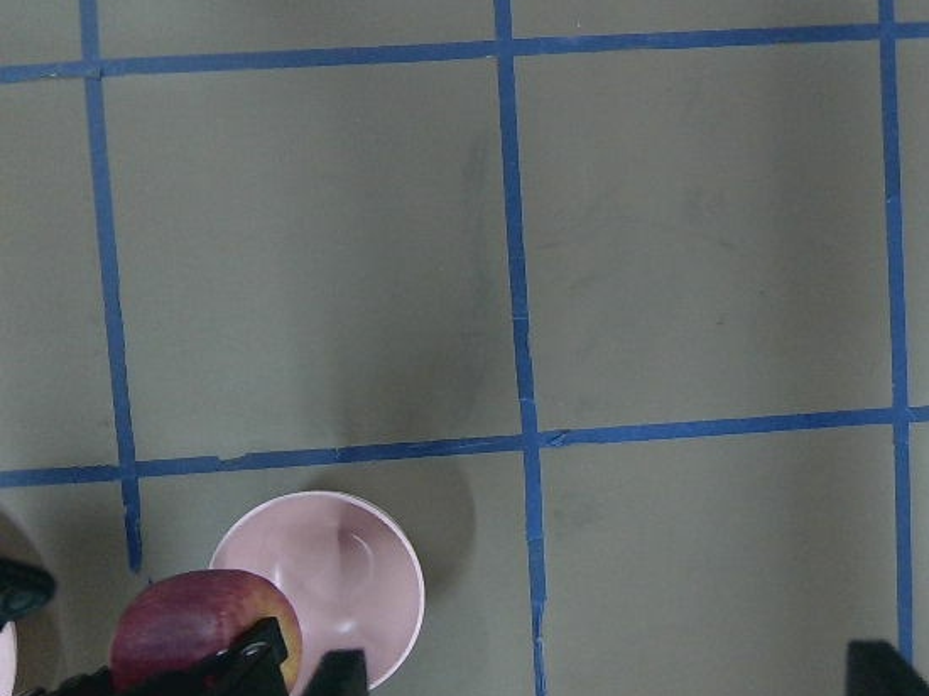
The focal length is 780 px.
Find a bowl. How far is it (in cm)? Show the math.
Position in the image: (343, 563)
Edges: (275, 499), (387, 678)
Size in the image = √((387 − 275)² + (678 − 499)²) = 211 px
Real size ≈ 11.8 cm
Depth = focal length × real size / size in the image = 780 × 11.8 / 211 = 43.6 cm
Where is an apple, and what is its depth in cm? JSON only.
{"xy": [190, 615], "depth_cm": 33.7}
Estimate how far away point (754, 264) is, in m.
0.48
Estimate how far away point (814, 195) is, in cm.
48.2
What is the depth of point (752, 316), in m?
0.48
